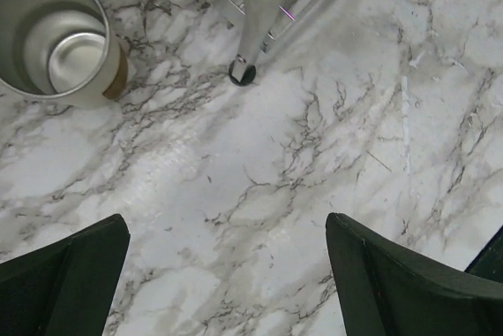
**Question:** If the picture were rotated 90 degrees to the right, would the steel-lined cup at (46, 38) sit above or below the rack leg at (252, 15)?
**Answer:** Above.

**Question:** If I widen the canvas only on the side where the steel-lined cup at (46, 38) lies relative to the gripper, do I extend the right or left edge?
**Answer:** Left.

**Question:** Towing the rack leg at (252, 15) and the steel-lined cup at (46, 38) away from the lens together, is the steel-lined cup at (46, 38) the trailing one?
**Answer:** No.

